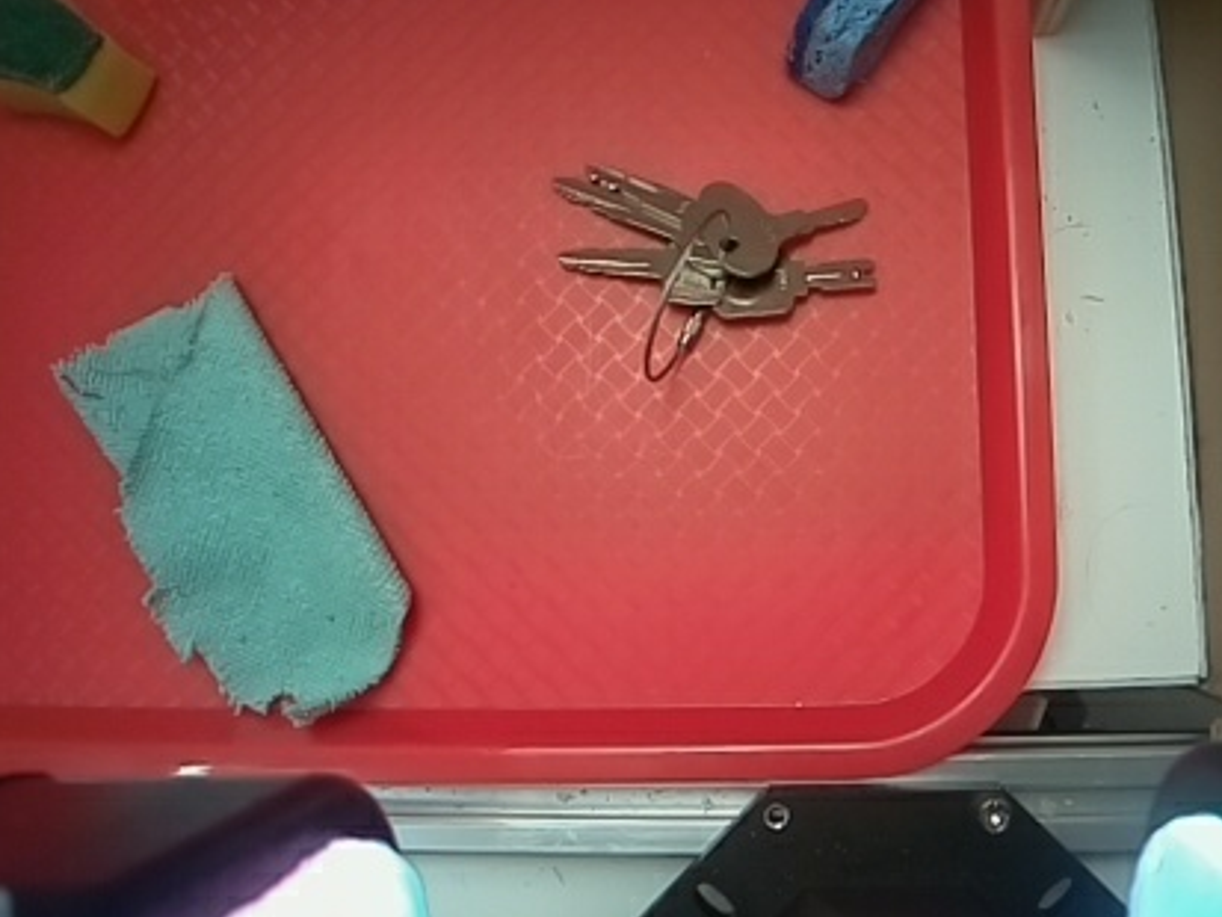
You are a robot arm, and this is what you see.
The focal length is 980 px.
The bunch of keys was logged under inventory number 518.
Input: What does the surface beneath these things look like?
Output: It is a red surface with a faint woven-looking pattern and a raised rim.
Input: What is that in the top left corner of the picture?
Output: A yellow and green sponge
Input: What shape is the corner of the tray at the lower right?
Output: The corner is smoothly rounded.
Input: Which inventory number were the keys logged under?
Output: The keys were logged under inventory number 518.
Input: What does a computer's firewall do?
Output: A firewall monitors network traffic and blocks connections that aren't allowed.
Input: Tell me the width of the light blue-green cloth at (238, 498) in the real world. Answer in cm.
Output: 6.6 cm
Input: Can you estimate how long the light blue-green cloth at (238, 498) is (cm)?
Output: 12.9 cm
